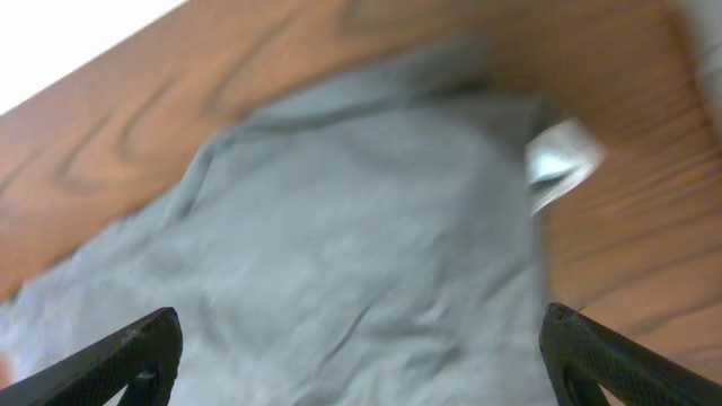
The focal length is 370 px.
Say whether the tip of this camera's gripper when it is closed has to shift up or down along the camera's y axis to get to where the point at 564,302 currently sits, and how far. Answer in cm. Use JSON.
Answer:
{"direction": "down", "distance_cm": 2.4}

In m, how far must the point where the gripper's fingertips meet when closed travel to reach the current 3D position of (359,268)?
0.160

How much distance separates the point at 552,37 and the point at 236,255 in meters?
0.265

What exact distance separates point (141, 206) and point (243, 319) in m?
0.143

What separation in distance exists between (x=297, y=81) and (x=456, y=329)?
20.6 cm

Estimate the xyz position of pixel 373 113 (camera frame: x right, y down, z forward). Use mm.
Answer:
(11, -61, 252)

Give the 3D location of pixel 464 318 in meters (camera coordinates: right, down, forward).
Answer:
(0.067, 0.074, 0.229)

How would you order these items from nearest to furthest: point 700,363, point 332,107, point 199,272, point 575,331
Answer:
point 575,331, point 700,363, point 332,107, point 199,272

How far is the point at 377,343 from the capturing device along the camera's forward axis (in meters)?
0.249

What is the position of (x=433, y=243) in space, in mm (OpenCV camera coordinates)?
(49, 27, 237)

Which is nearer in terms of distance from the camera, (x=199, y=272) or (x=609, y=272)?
(x=609, y=272)

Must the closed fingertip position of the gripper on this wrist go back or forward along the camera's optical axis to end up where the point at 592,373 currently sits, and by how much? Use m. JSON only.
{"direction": "back", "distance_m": 0.023}

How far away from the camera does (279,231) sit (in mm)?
277

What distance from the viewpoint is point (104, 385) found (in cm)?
7.0

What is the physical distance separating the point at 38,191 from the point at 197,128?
22.1 cm

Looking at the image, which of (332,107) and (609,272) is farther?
(332,107)

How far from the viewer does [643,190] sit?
197 mm

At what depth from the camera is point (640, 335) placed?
0.197 m

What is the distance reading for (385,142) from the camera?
9.80 inches

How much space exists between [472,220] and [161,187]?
261mm

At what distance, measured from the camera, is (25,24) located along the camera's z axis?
300 mm

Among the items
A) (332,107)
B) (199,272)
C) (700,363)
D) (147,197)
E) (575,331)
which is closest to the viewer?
(575,331)

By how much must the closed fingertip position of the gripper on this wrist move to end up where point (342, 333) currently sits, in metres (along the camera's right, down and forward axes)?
(-0.011, 0.058, 0.164)

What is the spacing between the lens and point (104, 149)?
1.136 ft

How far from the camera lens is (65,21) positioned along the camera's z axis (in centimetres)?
30.7

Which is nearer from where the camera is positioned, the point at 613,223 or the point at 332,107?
the point at 613,223

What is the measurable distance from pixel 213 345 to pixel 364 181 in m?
0.186
